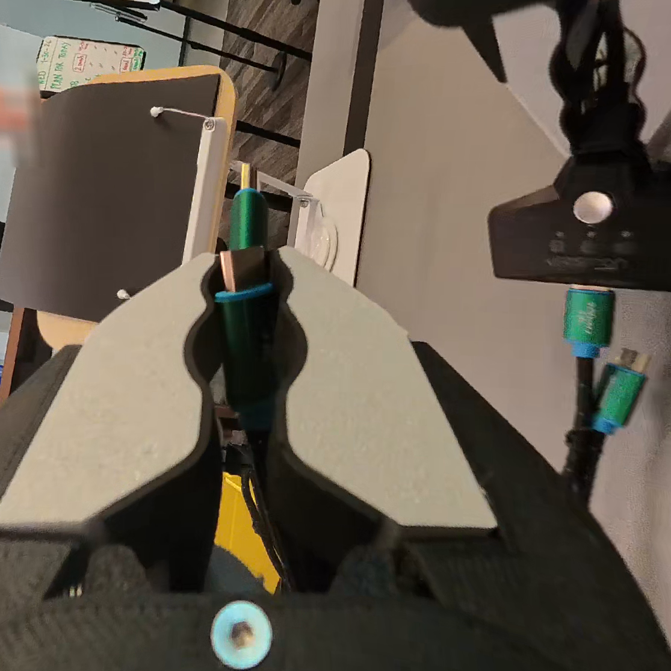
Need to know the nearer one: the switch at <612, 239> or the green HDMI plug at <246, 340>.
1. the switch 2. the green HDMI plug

2. the green HDMI plug

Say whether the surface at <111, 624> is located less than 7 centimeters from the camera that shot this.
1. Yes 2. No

1. Yes

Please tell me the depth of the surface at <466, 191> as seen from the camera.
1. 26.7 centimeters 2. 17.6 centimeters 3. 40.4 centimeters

3. 40.4 centimeters

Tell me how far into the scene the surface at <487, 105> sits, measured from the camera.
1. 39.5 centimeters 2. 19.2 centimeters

1. 39.5 centimeters

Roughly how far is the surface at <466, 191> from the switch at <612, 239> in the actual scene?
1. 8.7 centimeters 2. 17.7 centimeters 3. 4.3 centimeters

2. 17.7 centimeters

